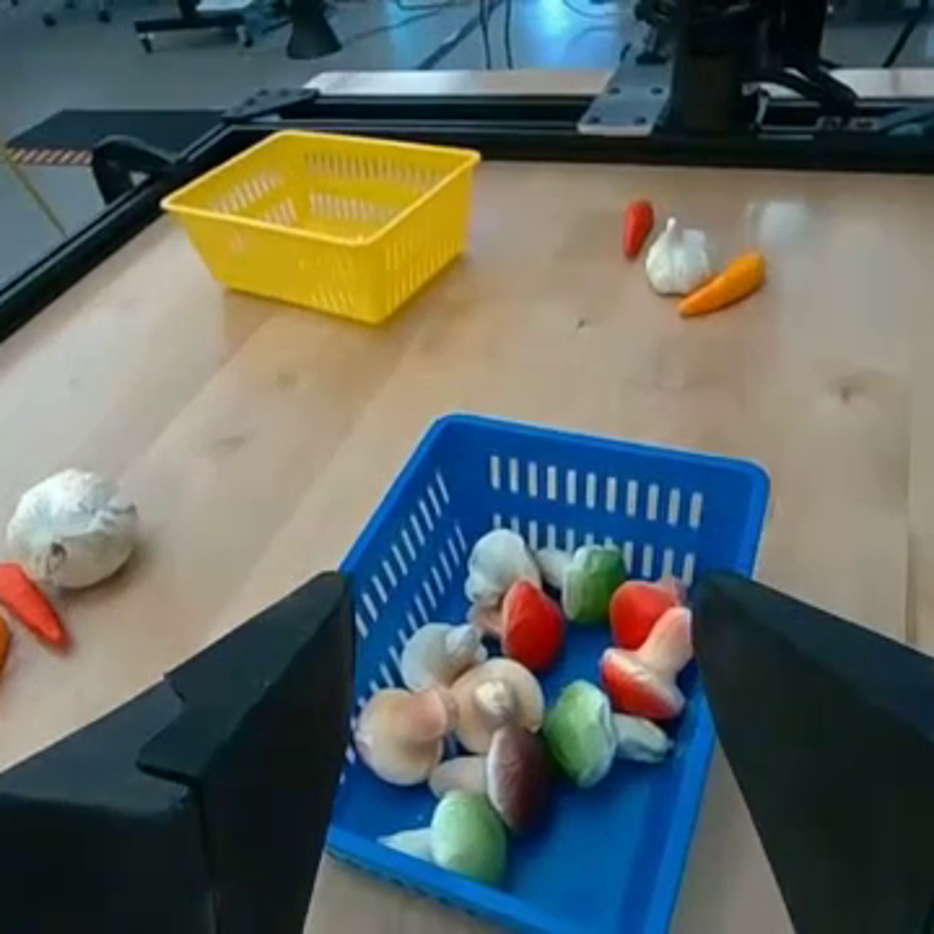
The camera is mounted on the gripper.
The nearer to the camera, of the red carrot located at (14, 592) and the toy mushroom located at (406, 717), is the toy mushroom.
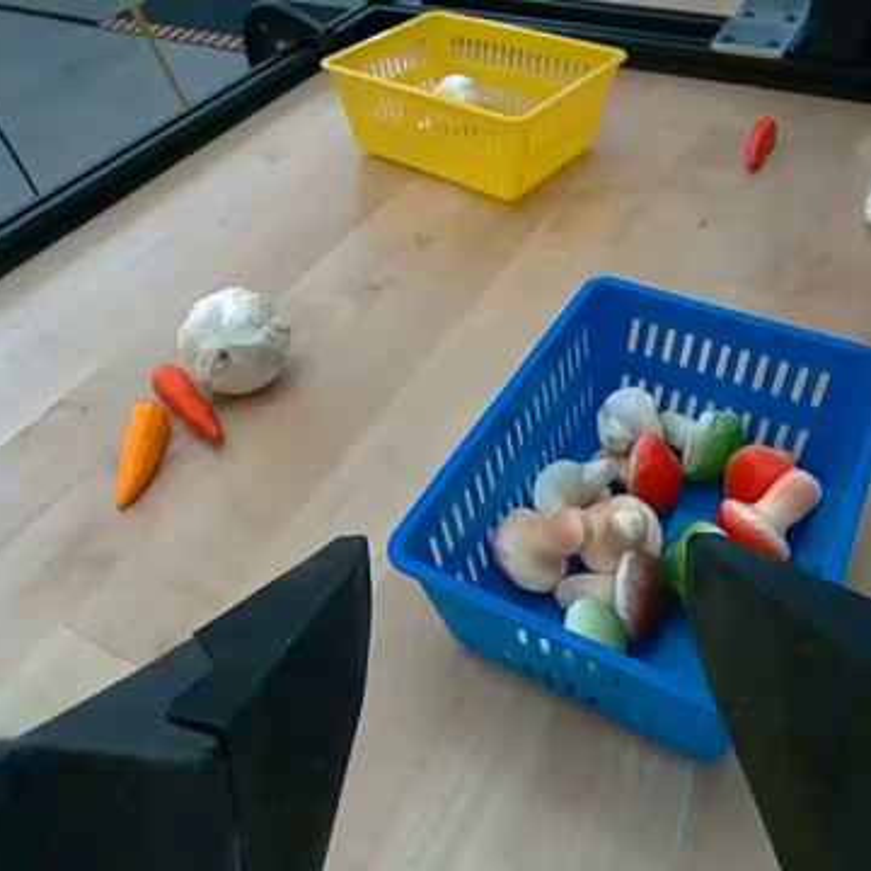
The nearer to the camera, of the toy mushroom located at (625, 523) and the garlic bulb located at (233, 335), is the toy mushroom.
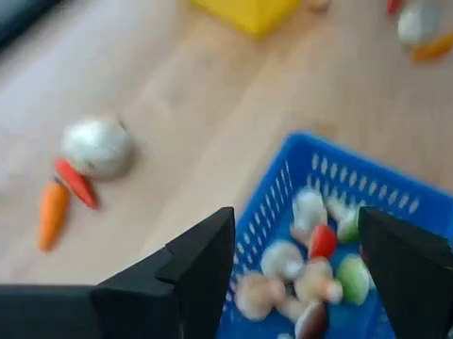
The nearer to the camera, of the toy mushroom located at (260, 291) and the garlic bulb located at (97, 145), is the toy mushroom.
